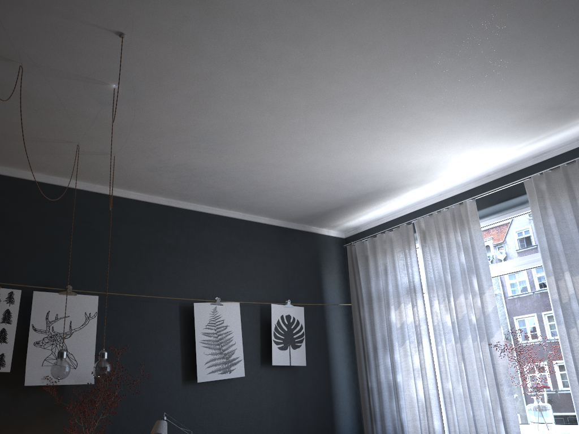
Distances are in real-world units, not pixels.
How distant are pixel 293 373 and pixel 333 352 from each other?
582 mm

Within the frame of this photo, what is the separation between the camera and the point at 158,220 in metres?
4.44

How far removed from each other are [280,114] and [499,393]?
2.70m

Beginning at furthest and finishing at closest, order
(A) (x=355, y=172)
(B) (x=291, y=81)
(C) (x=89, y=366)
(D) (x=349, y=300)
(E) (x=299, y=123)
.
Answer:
(D) (x=349, y=300), (A) (x=355, y=172), (C) (x=89, y=366), (E) (x=299, y=123), (B) (x=291, y=81)

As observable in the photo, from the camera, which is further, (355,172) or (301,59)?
(355,172)

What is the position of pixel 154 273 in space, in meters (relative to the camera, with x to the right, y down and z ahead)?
(-1.15, 0.41, 4.27)

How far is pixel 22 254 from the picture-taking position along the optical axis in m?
3.68

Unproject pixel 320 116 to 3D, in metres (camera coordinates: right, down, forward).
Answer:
(0.21, -0.72, 3.33)

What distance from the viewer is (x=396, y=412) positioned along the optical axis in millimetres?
4666

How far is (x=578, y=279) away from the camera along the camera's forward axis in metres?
3.56

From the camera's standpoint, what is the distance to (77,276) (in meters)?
3.88

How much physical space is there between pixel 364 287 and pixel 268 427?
1678 mm

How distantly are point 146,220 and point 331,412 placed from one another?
103 inches

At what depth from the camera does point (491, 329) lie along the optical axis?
13.2 feet

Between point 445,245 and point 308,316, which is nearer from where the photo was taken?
point 445,245

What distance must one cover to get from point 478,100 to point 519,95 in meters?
0.25

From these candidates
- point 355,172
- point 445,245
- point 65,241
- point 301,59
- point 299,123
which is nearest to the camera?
point 301,59

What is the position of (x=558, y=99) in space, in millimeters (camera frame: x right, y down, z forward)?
(1781, -830, 3321)

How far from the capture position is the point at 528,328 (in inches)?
166

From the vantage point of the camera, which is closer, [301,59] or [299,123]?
[301,59]

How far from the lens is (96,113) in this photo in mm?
3139

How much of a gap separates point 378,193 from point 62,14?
10.2 feet

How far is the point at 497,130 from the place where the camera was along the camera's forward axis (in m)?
3.68
